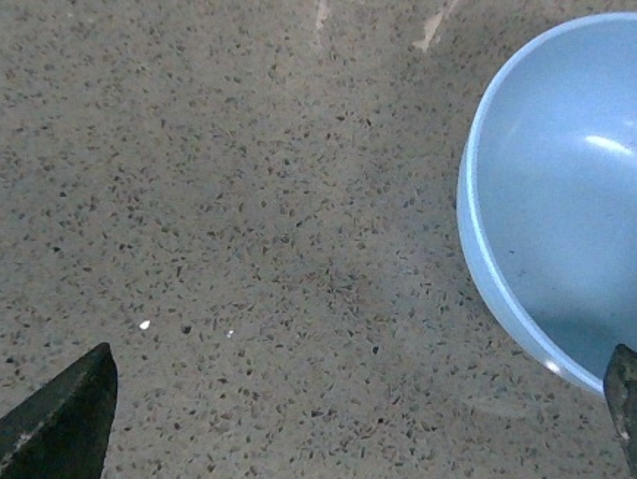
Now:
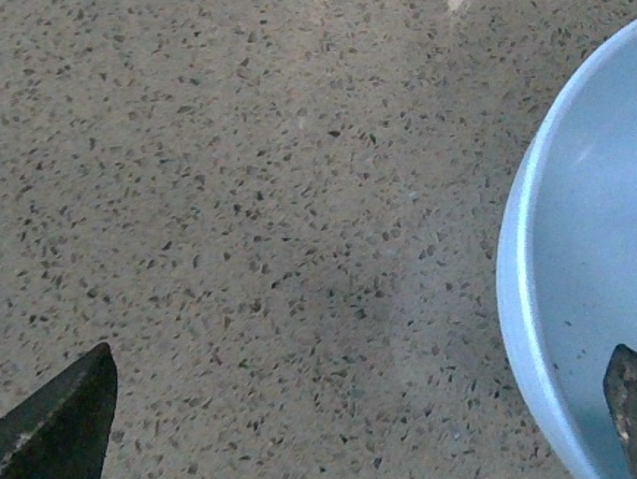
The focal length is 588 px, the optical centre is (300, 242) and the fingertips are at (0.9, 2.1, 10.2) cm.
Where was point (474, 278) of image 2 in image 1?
[443, 221]
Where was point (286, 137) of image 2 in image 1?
[305, 120]
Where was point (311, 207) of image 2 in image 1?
[325, 170]
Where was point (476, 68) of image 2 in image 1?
[443, 73]
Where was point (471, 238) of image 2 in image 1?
[441, 193]
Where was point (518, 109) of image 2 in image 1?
[474, 102]
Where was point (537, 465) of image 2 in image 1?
[492, 352]
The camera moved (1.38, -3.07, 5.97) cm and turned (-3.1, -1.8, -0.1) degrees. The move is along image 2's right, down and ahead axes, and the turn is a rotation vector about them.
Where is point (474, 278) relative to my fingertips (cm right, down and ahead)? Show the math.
In image 1: (443, 221)
Lens distortion: small
Corrected for the turn = (443, 221) rotated by (3.1, 1.8, 0.1) degrees = (463, 189)
Disparity in y = 189 - 278 = -89 px
Pixels from centre = 189 - 242 = -53 px
Depth = (focal length * move down - pixels from centre * move ahead) / disparity = (588 * (-3.07) - (-53) * 5.97) / (-89) = (-1805.16 - (-316.41)) / (-89) = -1488.75 / (-89) = 16.7 cm
Right of the camera = (x - centre x) * depth / focal length = (474 - 300) * 16.7 / 588 = 4.9 cm
Down from the camera = (y - centre y) * depth / focal length = (278 - 242) * 16.7 / 588 = 1.0 cm
From the fingertips = (right, down, depth) - fingertips = (4.9, 1.0, 16.7) - (0.9, 2.1, 10.2) = (4.0, -1.1, 6.5) cm
Between the fingers? no
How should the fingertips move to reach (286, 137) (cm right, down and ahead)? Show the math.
In image 1: (305, 120)
Lens distortion: small
Corrected for the turn = (305, 120) rotated by (3.1, 1.8, 0.1) degrees = (324, 86)
Disparity in y = 86 - 137 = -51 px
Pixels from centre = 86 - 242 = -156 px
Depth = (focal length * move down - pixels from centre * move ahead) / disparity = (588 * (-3.07) - (-156) * 5.97) / (-51) = (-1805.16 - (-931.32)) / (-51) = -873.84 / (-51) = 17.1 cm
Right of the camera = (x - centre x) * depth / focal length = (286 - 300) * 17.1 / 588 = -0.4 cm
Down from the camera = (y - centre y) * depth / focal length = (137 - 242) * 17.1 / 588 = -3.1 cm
From the fingertips = (right, down, depth) - fingertips = (-0.4, -3.1, 17.1) - (0.9, 2.1, 10.2) = (-1.3, -5.2, 6.9) cm
Between the fingers? no
